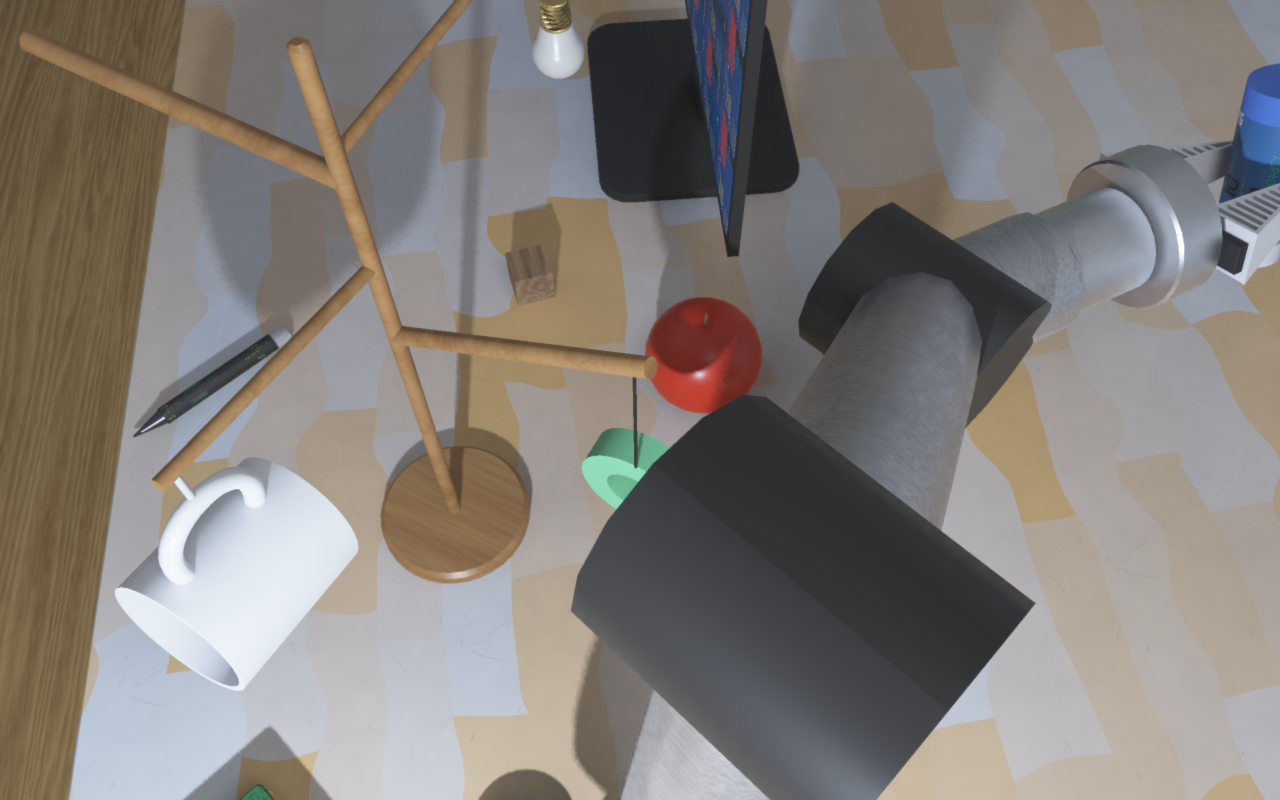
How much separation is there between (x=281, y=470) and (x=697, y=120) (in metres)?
0.554

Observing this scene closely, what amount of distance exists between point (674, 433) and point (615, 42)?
1.361ft

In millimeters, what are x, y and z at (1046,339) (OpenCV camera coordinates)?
(311, -46, 822)

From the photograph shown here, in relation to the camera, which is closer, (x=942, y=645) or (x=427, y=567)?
(x=942, y=645)

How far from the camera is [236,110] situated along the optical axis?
0.960 metres

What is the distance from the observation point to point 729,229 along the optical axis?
0.719m

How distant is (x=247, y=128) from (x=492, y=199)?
17.19 inches

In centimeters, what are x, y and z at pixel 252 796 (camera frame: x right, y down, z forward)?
(-22.1, 22.6, 61.3)

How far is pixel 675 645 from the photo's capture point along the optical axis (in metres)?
0.259

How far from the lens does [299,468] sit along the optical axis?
765 millimetres

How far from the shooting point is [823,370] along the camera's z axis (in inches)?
15.37

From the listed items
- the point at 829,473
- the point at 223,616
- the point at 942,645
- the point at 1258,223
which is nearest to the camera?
the point at 942,645

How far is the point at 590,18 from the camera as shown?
3.360ft

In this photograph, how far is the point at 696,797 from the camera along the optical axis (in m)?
0.317

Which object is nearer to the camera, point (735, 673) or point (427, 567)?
point (735, 673)

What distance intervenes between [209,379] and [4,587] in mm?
1037

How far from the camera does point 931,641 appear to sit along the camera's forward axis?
23.9cm

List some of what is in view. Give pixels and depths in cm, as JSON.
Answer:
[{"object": "bulb", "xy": [557, 41], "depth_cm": 57.0}, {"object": "marker", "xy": [217, 379], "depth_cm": 79.2}]
